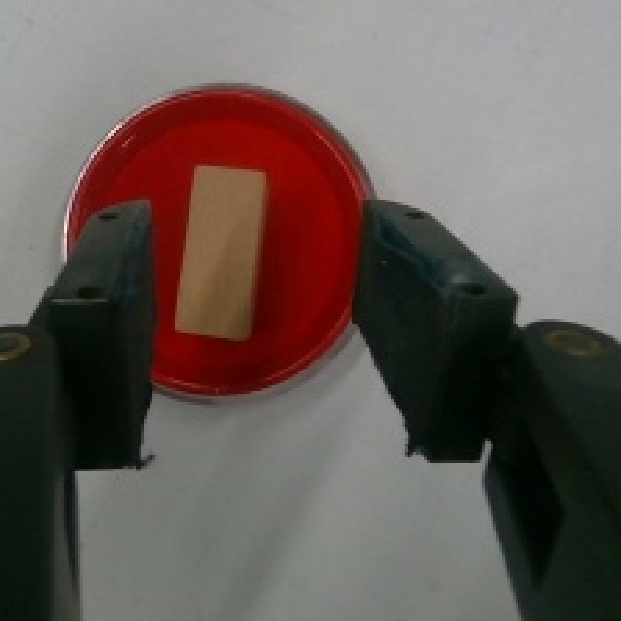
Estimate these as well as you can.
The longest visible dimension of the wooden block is 3.5 centimeters.
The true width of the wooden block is 1.6 centimeters.
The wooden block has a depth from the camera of 12.6 centimeters.
